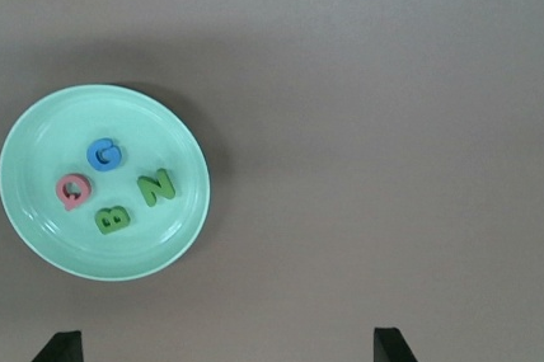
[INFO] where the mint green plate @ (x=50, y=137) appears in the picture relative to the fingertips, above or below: above
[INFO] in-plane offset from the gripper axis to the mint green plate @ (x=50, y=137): 19 cm left, 4 cm up
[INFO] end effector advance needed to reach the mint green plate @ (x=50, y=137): 32 cm
